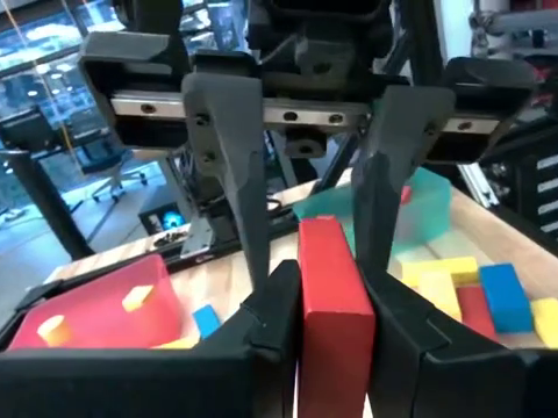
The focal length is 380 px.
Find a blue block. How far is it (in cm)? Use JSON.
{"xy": [510, 309], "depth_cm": 31.5}
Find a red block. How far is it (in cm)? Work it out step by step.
Position in the image: (337, 307)
Edge pixels: (304, 317), (374, 317)
Size in pixels = 374 − 304 = 70 px
Actual size ≈ 1.4 cm
Distance from the camera = focal length × actual size ÷ size in pixels = 380 × 1.4 ÷ 70 = 7.6 cm
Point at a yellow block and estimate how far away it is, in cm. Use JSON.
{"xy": [557, 329], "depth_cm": 29.8}
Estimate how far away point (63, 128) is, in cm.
367.5
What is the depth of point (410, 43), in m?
0.517
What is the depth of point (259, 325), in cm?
6.6
